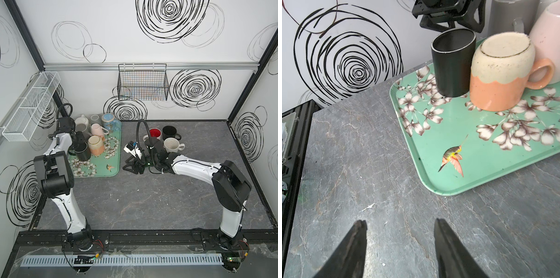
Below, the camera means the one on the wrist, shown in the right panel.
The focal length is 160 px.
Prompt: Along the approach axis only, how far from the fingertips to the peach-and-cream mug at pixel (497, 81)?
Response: about 7.5 inches

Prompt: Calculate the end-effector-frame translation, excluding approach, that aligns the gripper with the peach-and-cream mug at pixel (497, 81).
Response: 6.1 inches right; 2.0 inches up

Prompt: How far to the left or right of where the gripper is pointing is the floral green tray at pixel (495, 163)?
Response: 5.9 inches right

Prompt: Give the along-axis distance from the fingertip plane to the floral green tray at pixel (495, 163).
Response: about 5.3 inches

